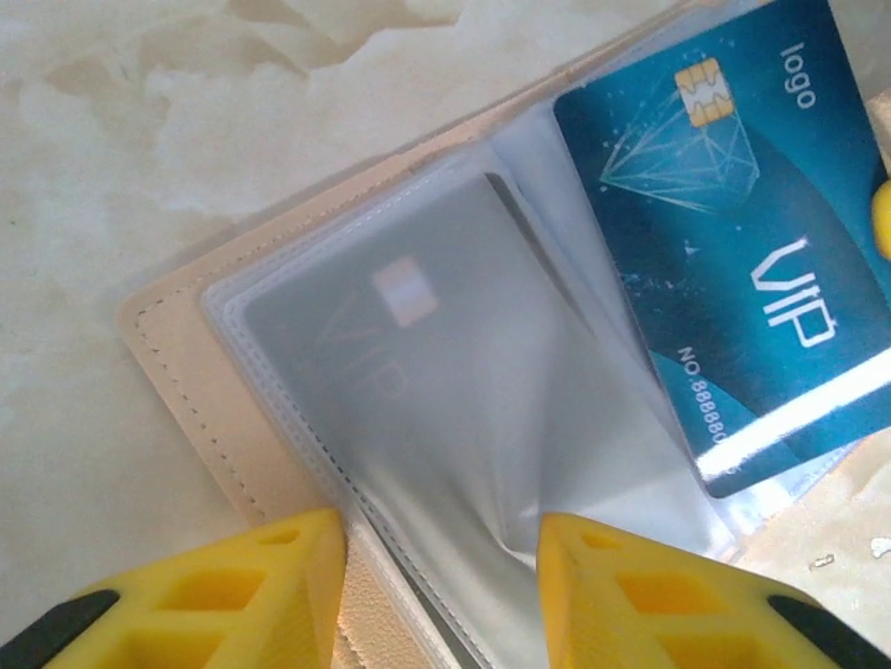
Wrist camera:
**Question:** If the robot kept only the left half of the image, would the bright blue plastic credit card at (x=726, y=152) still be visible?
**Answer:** no

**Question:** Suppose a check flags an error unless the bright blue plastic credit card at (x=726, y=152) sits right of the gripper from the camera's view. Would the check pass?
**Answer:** yes

